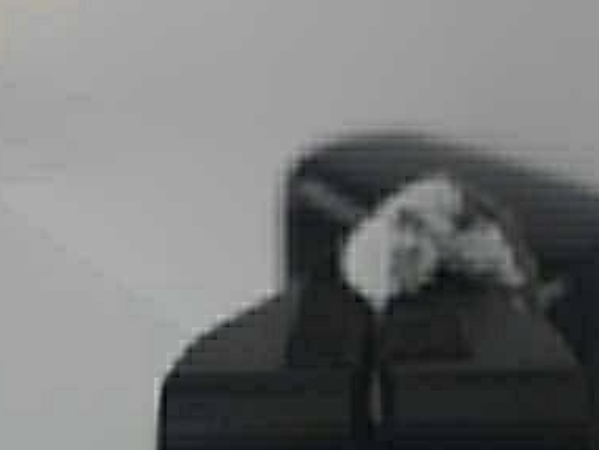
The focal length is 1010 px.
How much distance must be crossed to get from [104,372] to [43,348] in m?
0.113

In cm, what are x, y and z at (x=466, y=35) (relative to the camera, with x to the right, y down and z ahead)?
(12.2, -14.0, 73.6)

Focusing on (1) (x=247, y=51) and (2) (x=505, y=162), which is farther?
(1) (x=247, y=51)

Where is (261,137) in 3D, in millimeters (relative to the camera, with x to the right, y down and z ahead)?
(-37, -87, 1019)

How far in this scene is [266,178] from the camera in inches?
40.56

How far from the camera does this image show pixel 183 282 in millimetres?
1271

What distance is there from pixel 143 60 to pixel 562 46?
2.118 feet

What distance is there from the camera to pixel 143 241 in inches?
52.90

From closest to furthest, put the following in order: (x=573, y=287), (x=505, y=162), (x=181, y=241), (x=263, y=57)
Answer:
1. (x=573, y=287)
2. (x=505, y=162)
3. (x=263, y=57)
4. (x=181, y=241)

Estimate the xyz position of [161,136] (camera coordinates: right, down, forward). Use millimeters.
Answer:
(-160, -104, 1213)

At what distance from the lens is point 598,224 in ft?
1.989

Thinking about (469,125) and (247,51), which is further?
(247,51)

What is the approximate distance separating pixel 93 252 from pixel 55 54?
28.8 cm

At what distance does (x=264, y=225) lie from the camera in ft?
3.445

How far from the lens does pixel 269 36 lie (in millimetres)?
957

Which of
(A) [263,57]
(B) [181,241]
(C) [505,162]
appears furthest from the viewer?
(B) [181,241]

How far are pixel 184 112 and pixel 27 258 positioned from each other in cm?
58.9

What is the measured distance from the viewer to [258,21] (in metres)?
0.964

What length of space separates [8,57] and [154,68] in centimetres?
50.9

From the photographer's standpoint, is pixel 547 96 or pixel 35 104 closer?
pixel 547 96

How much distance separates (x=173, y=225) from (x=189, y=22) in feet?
0.899

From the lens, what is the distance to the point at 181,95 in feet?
3.747

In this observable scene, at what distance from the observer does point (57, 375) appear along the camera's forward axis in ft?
4.265
